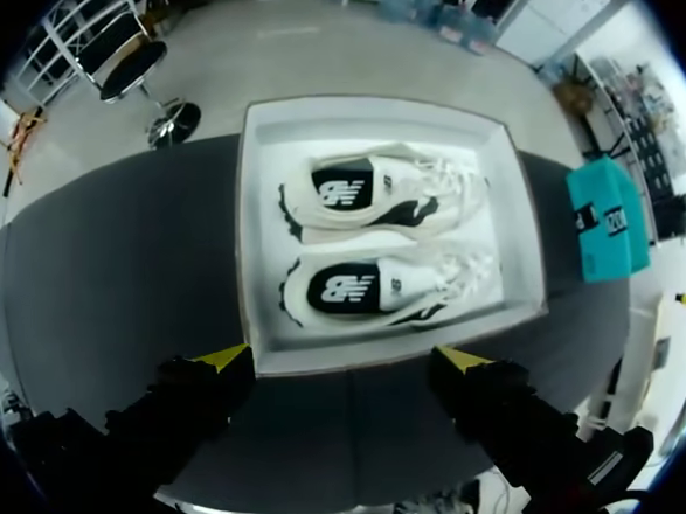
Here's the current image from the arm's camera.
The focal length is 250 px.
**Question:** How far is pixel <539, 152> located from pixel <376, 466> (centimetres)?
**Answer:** approx. 219.9 cm

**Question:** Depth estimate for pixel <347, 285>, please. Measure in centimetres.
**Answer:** approx. 27.5 cm

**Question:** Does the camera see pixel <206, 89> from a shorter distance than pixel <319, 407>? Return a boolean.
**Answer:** false

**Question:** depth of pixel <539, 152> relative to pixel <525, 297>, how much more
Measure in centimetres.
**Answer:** approx. 107.6 cm

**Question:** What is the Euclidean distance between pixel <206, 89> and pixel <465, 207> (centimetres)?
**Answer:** approx. 166.9 cm

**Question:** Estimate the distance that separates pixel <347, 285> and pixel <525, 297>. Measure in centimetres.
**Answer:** approx. 27.3 cm

